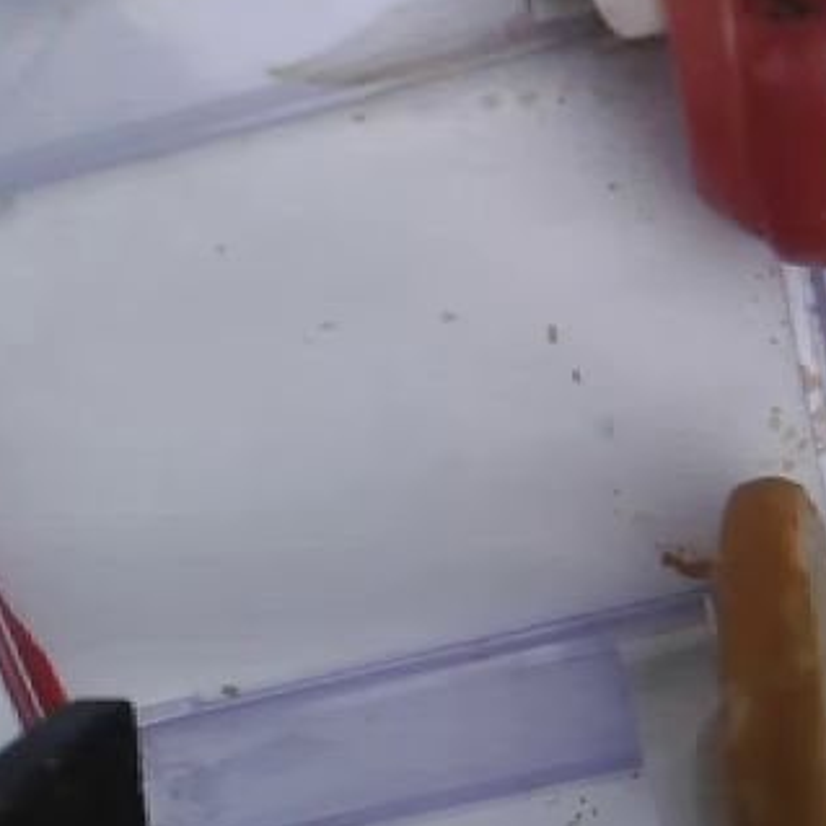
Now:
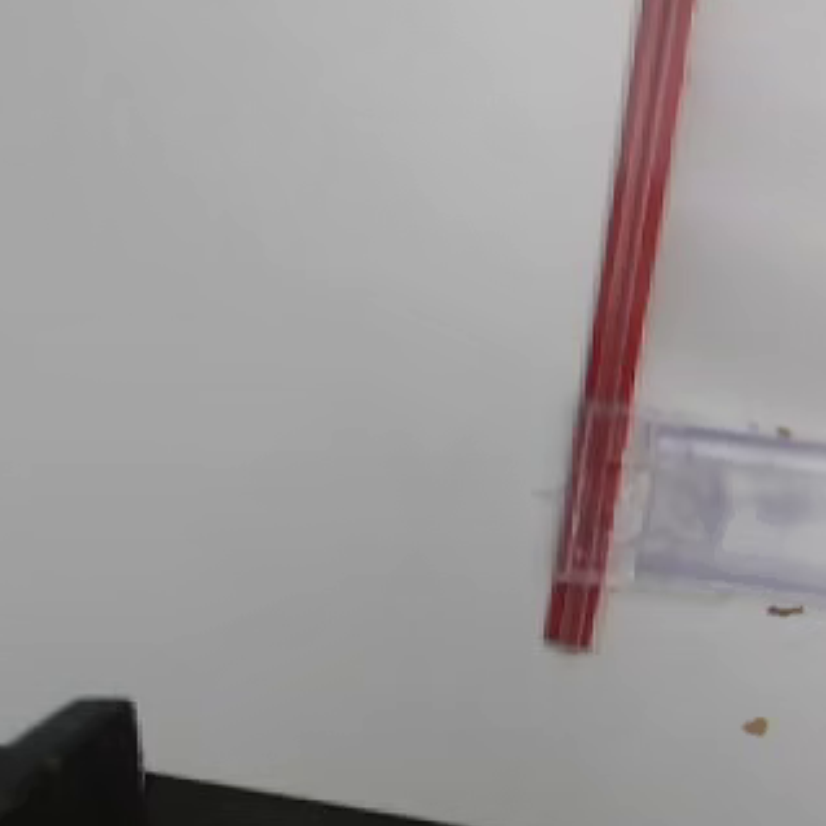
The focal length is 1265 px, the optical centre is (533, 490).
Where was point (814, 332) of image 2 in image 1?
[203, 597]
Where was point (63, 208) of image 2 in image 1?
out of view
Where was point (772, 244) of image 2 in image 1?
[120, 535]
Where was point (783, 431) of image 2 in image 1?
[229, 690]
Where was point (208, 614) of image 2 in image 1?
out of view
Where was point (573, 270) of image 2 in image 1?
out of view
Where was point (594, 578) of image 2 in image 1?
out of view
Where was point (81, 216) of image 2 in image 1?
out of view
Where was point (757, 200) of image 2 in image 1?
[82, 501]
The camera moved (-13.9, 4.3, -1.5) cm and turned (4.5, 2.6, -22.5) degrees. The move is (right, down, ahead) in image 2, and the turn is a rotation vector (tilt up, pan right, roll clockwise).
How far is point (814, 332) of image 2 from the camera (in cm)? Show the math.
Same point in image 1: (203, 597)
Lens distortion: small
With the camera's turn undone = (203, 597) rotated by (-4.5, -2.6, 22.5) degrees = (105, 549)
Parallax in x = 105 - 814 = -709 px
Pixels from centre = 105 - 533 = -428 px
Depth = (focal length * move right - pixels from centre * move ahead) / parallax = (1265 * (-13.9) - (-428) * (-1.5)) / (-709) = (-17583.5 - 642) / (-709) = -18225.5 / (-709) = 25.7 cm
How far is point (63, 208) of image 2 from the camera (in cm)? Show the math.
Same point in image 1: out of view, so can't triangulate
Estimated depth: about 26.7 cm
